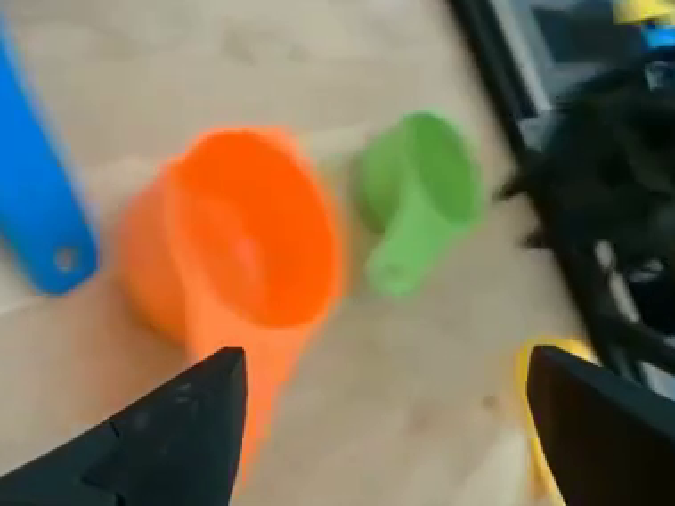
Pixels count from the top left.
Query: Using pixel coordinates with the origin at the top-left corner, does the green cup at pixel [421, 200] have a smaller x value than the orange cup at pixel [230, 250]?
Result: No
Query: Interpolating halfway from the green cup at pixel [421, 200] toward the orange cup at pixel [230, 250], is the new point to the right or left of where you started?
Result: Left
